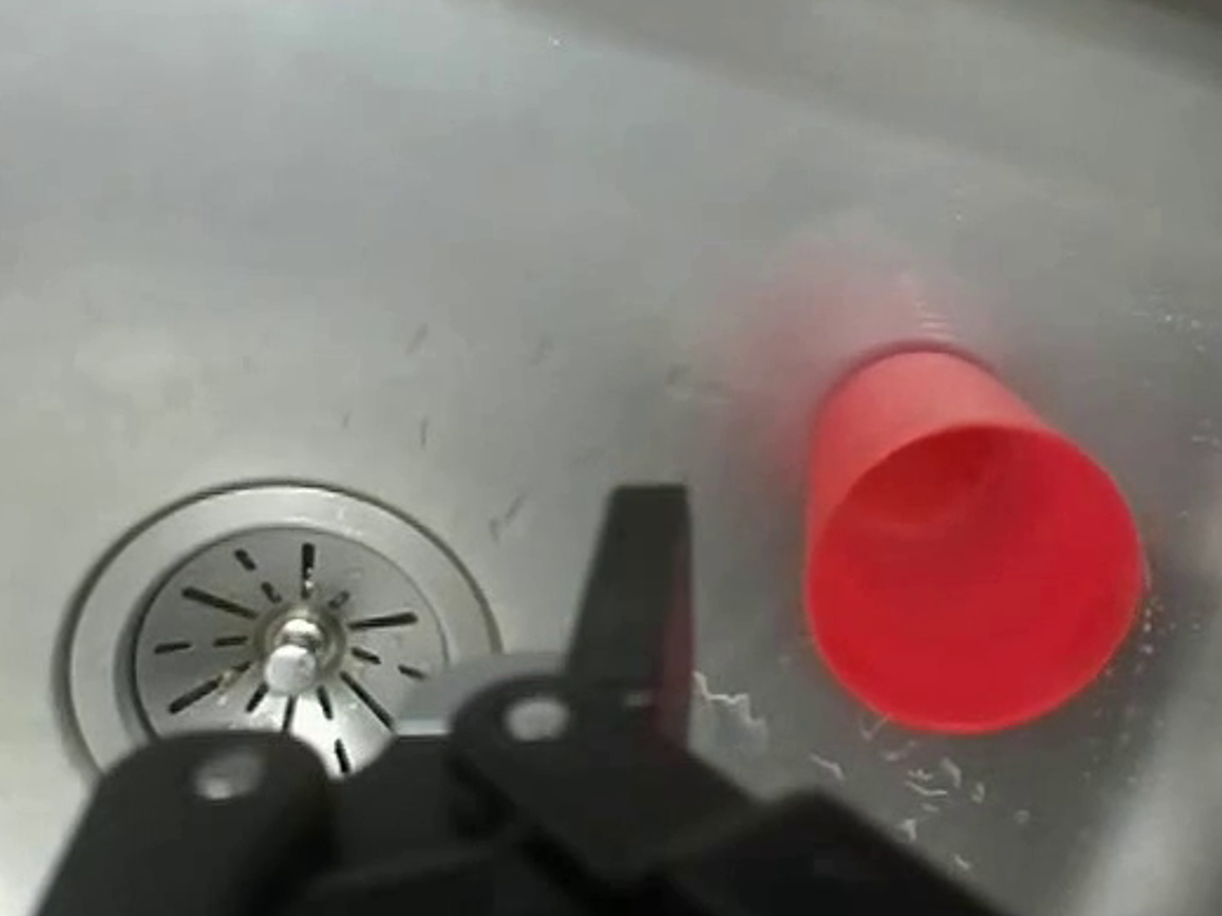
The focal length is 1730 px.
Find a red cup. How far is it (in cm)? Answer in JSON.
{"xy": [973, 566], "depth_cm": 44.1}
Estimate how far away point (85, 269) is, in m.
0.44
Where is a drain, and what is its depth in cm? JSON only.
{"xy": [281, 601], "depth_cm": 47.5}
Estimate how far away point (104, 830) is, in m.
0.10
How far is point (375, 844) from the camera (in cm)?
11.1
